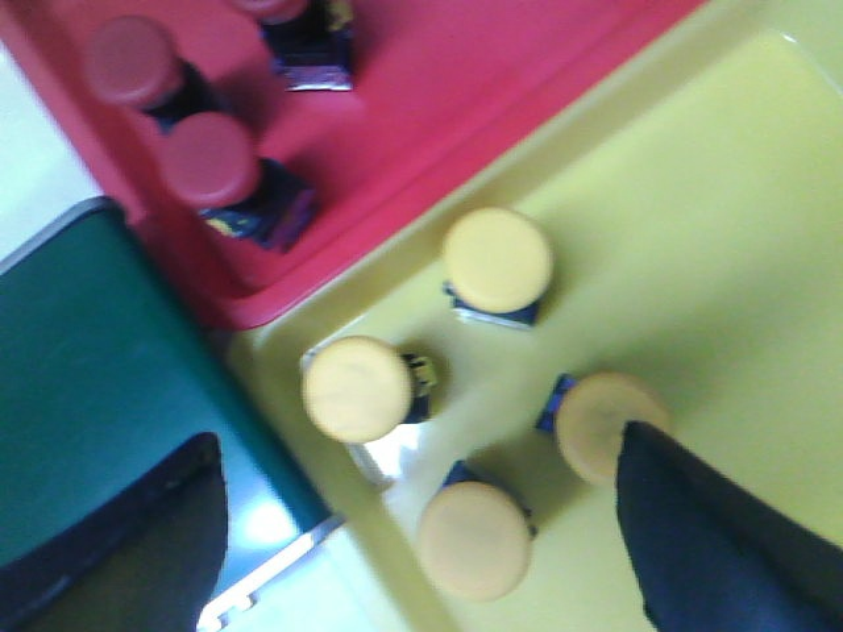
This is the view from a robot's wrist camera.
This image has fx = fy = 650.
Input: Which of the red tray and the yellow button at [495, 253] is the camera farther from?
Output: The red tray.
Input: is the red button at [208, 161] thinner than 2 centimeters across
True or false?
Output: False.
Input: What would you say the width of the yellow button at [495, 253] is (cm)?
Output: ~3.7 centimeters.
